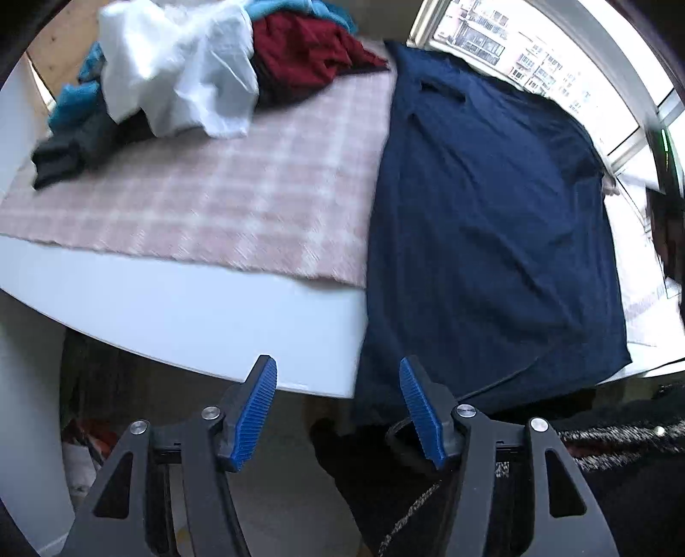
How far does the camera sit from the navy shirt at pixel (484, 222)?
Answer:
Roughly 23.3 cm
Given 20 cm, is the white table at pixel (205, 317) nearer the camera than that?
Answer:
Yes
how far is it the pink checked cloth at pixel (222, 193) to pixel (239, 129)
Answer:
Roughly 8.7 cm
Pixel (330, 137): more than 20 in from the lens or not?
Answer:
No
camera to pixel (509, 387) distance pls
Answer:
Roughly 19.4 cm
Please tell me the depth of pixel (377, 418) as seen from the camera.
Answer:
Roughly 17.1 cm
